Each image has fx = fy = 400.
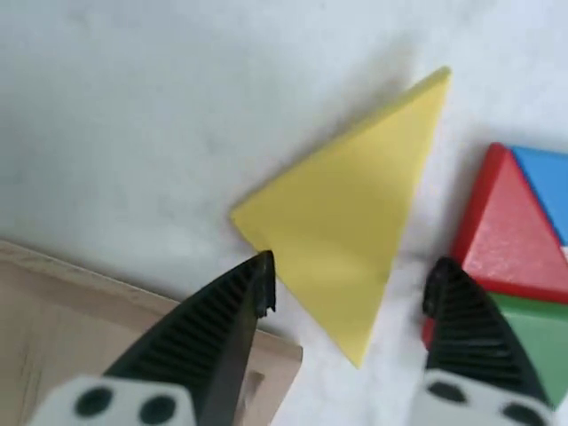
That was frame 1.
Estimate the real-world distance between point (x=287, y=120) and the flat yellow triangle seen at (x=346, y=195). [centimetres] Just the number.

3.0

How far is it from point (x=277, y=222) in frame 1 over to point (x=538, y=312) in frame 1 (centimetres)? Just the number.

8.7

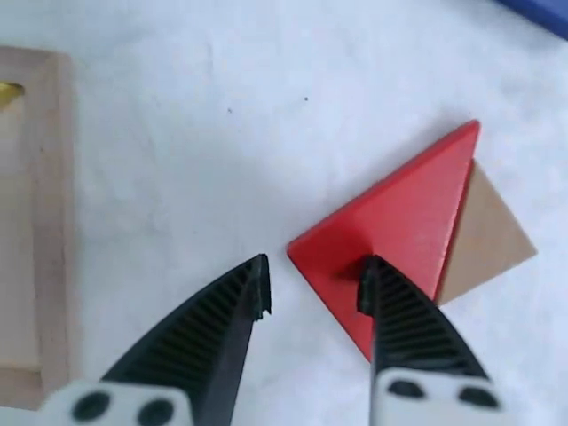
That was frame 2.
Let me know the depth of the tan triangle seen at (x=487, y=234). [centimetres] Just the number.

13.6

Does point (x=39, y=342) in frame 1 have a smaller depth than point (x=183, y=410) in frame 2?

No

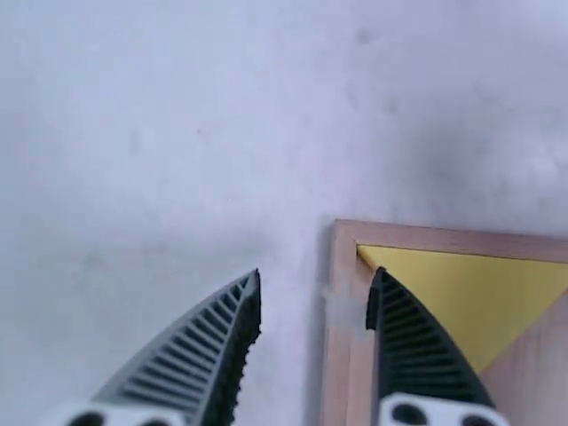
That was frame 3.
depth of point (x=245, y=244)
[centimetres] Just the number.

16.4

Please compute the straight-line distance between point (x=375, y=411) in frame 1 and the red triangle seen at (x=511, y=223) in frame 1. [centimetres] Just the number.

10.1

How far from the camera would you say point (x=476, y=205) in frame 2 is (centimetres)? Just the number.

13.4

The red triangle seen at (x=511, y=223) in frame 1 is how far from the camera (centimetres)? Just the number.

12.3

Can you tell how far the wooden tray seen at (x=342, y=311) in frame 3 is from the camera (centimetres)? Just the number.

15.6

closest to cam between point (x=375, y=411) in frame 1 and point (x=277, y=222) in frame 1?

point (x=277, y=222) in frame 1

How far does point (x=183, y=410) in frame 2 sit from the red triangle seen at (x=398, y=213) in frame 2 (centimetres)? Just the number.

9.1

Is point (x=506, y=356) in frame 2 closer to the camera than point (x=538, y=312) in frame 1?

No

